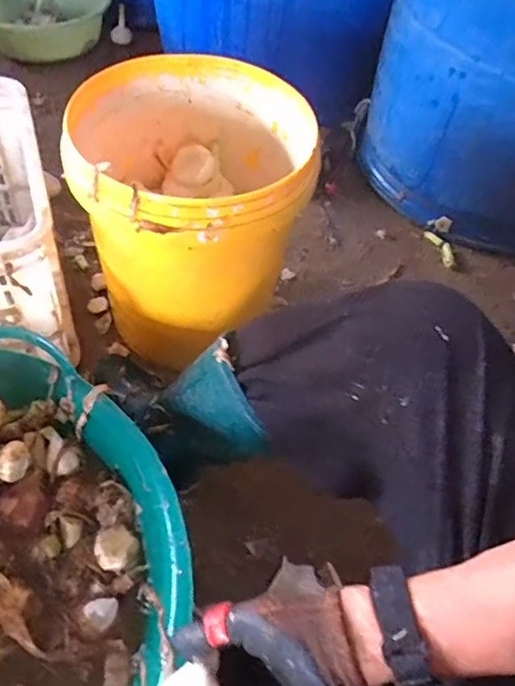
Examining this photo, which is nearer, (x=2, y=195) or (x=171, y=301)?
(x=171, y=301)

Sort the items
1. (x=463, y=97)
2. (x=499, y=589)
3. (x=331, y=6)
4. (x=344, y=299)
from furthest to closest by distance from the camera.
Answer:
(x=331, y=6), (x=463, y=97), (x=344, y=299), (x=499, y=589)

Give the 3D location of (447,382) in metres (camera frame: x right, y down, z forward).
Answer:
(0.146, 0.030, 0.418)

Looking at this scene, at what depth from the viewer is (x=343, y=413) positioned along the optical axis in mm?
485

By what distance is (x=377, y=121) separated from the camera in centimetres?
101.1

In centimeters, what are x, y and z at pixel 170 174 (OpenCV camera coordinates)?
(-12.7, -24.7, 75.8)

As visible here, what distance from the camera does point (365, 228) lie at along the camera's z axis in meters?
1.032

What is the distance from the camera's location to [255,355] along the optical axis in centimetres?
56.0

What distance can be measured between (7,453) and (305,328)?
1.103 ft

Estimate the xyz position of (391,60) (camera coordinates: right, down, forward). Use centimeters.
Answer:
(23.1, -48.7, 89.7)

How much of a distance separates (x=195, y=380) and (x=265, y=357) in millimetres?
97

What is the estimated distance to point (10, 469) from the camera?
553mm

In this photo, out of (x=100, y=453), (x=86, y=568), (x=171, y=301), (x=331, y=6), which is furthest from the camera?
(x=331, y=6)

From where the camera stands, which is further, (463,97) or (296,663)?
(463,97)

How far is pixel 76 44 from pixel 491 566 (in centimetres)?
133.2

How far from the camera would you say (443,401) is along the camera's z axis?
0.420 m

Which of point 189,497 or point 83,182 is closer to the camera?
point 83,182

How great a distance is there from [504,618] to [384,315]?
0.754ft

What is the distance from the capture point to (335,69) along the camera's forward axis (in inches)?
40.62

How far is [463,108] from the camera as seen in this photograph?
85.9cm

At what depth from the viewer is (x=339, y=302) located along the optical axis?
0.495 metres

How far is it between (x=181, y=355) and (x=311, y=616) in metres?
0.513

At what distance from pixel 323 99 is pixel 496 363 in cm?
86.7
